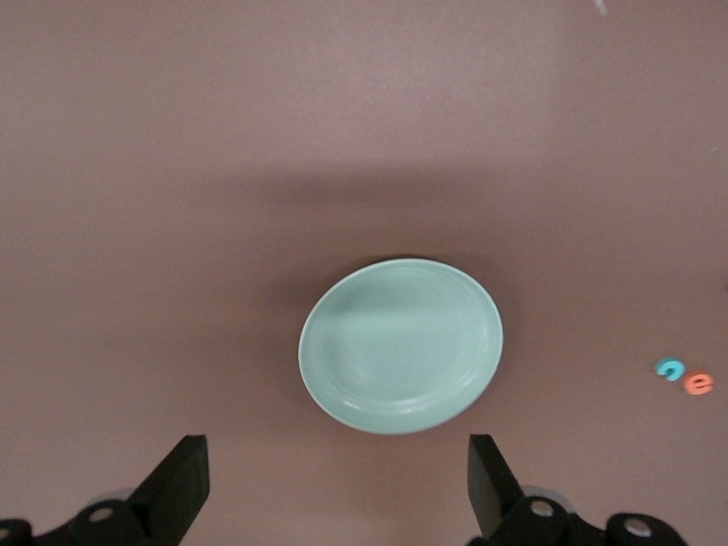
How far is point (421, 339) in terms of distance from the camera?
458mm

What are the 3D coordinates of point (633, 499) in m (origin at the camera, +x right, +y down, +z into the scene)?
(0.322, 0.269, 0.529)

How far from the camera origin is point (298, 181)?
413 mm

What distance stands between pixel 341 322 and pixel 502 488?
34.3 centimetres

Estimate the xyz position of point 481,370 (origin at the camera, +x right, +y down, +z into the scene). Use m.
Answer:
(0.116, 0.094, 0.449)

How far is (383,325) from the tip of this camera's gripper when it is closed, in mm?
291

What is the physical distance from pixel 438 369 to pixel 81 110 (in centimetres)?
42.4

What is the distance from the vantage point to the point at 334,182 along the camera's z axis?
411 mm

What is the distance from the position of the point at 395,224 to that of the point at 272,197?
0.393ft

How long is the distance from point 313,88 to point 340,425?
358mm

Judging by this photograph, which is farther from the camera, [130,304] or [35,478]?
[35,478]

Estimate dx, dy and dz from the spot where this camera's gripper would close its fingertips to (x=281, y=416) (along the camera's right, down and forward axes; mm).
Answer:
(-88, 97, 340)

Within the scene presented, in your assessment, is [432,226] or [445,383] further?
[445,383]

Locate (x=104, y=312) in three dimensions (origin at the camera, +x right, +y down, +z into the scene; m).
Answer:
(-0.280, 0.037, 0.466)

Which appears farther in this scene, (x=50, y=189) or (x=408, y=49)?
(x=50, y=189)

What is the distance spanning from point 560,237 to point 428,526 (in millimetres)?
393

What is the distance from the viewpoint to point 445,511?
545 mm

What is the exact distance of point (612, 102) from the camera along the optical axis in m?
0.380

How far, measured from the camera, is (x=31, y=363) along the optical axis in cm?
49.0

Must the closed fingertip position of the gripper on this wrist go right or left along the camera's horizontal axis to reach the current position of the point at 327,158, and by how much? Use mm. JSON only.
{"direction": "left", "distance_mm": 27}

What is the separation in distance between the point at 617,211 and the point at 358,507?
17.66 inches

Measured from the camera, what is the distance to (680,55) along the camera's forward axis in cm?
36.6

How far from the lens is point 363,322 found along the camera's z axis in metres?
0.453

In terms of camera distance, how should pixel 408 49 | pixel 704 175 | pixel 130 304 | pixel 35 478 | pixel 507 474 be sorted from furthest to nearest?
pixel 35 478
pixel 130 304
pixel 704 175
pixel 408 49
pixel 507 474

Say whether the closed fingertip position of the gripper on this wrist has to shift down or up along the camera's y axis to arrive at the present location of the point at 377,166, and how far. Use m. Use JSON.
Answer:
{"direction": "up", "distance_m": 0.165}

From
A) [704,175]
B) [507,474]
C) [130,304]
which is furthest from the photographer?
[130,304]

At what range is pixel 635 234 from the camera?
41.9 centimetres
